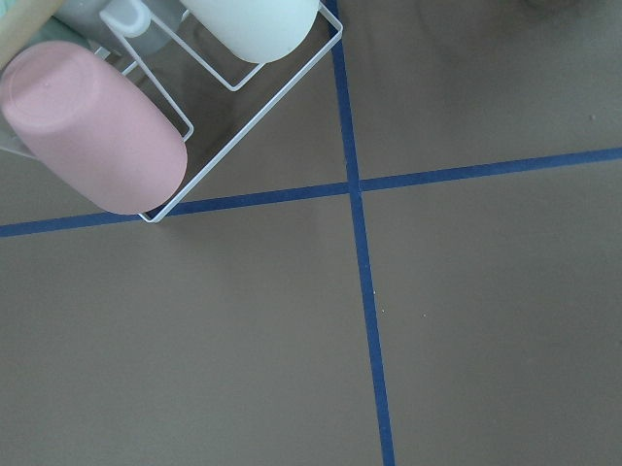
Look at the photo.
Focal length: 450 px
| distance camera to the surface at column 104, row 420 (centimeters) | 38.1 |
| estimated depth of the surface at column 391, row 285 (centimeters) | 37.9 |
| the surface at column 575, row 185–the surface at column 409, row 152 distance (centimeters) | 14.2 |
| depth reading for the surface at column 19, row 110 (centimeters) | 22.2 |
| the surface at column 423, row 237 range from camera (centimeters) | 37.9 |
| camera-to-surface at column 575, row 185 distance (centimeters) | 37.8 |
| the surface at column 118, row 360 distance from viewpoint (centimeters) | 38.0 |
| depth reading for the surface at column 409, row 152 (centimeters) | 37.9 |
